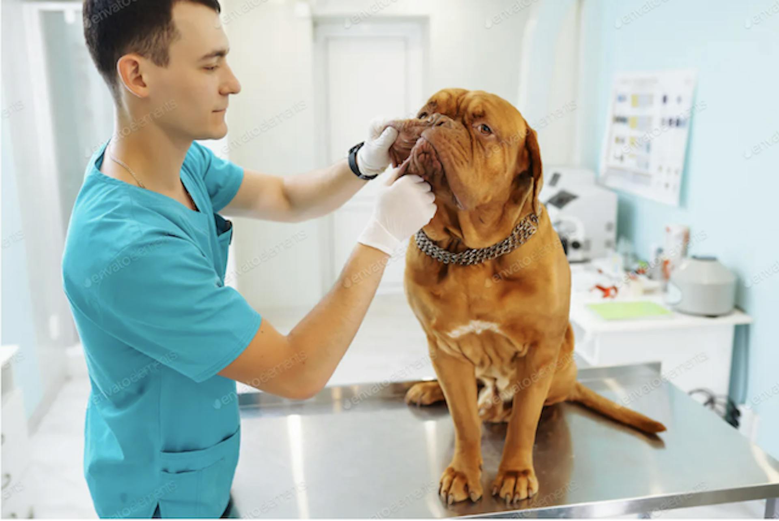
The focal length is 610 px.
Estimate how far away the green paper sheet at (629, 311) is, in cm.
280.1
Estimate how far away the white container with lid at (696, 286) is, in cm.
268.0
